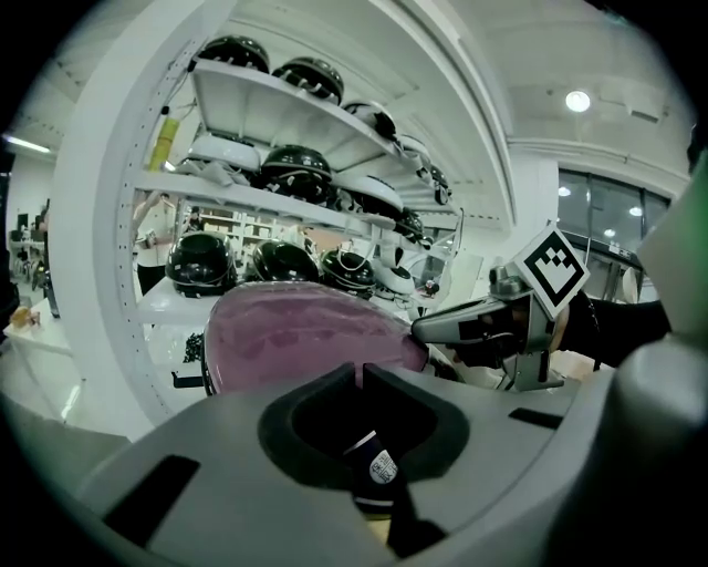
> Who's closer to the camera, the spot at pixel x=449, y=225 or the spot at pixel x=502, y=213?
the spot at pixel x=502, y=213
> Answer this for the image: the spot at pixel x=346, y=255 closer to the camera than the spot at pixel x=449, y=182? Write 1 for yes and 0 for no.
1
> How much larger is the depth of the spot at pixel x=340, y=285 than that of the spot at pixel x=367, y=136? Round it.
0.3 m
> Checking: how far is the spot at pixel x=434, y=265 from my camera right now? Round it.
5.0 m
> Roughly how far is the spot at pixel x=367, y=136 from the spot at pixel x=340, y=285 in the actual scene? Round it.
0.7 m
